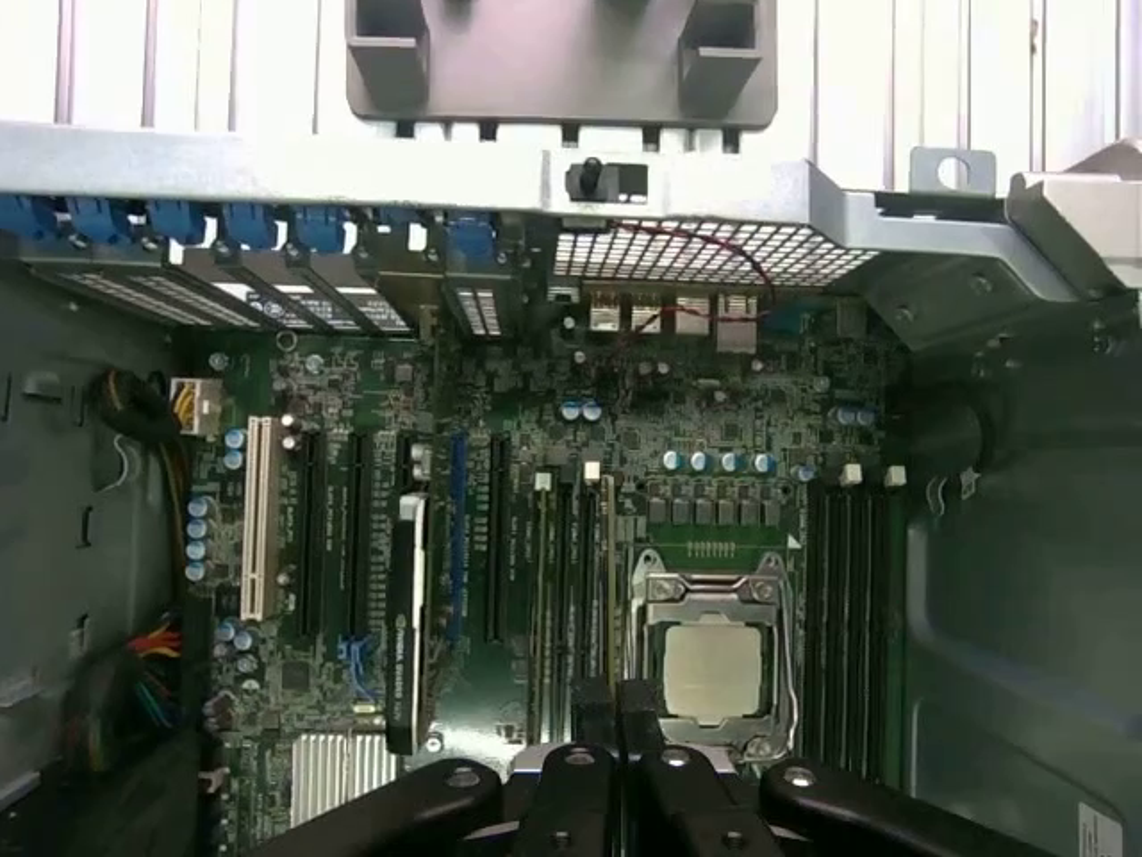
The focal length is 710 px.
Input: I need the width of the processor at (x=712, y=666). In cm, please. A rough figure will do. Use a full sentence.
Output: The processor at (x=712, y=666) is roughly 4 cm across.
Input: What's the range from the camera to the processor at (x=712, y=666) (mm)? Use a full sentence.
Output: Looking through the camera, the processor at (x=712, y=666) is about 311 mm away.
